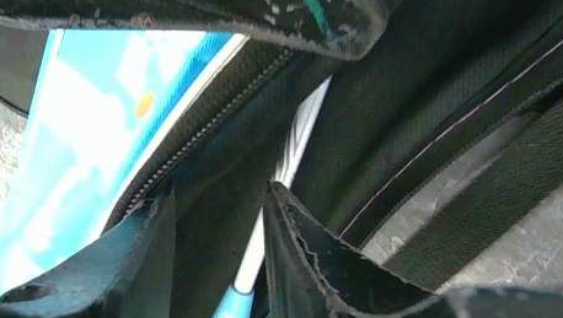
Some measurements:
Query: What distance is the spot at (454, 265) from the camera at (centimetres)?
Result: Approximately 19.1 cm.
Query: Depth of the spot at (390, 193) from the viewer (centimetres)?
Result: It's 19.7 cm away.
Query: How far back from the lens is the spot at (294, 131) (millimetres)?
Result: 186 mm.
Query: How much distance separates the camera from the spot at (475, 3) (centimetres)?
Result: I'd estimate 16.7 cm.
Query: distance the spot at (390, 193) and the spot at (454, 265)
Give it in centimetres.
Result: ~3.2 cm
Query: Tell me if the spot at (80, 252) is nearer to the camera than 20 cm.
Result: yep
